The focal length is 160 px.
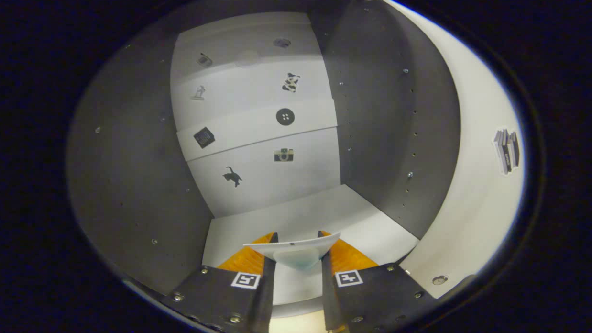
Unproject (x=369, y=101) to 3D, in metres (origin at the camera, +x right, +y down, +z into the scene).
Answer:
(0.119, -0.124, 0.217)

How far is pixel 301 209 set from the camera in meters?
0.314

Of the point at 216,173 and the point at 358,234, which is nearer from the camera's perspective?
the point at 358,234

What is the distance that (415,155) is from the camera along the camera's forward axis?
0.162m

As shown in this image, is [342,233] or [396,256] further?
[342,233]

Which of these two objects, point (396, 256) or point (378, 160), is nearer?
point (396, 256)

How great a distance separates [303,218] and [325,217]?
0.139ft

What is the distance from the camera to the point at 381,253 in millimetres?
169

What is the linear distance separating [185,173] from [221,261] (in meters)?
0.198

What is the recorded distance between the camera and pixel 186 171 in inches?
10.33

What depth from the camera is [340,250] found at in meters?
0.100

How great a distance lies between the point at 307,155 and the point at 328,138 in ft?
0.228

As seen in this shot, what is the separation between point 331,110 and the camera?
0.337 metres

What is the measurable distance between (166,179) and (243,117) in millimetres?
194

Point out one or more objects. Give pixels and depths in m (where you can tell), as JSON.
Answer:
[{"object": "cabinet floor", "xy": [323, 209], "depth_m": 0.304}, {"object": "open door", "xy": [476, 185]}, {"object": "stickered back wall", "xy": [257, 138], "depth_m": 0.308}]

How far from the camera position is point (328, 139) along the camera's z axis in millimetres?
360

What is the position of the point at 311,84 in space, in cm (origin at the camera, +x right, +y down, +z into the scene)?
(3.3, -20.9, 30.4)

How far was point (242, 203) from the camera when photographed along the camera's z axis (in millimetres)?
342
